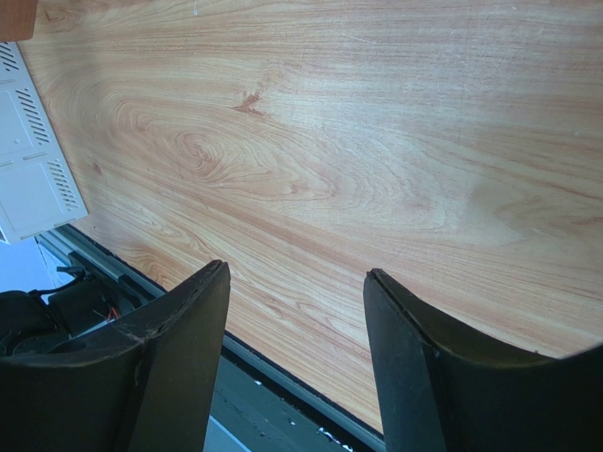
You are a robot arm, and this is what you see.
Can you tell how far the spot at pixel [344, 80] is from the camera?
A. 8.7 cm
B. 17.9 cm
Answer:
B
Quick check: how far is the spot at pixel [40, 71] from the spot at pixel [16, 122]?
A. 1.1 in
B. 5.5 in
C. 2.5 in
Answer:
C
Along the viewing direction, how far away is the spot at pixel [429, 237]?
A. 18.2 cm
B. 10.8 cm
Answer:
A
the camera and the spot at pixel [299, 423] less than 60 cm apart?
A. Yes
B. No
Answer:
A
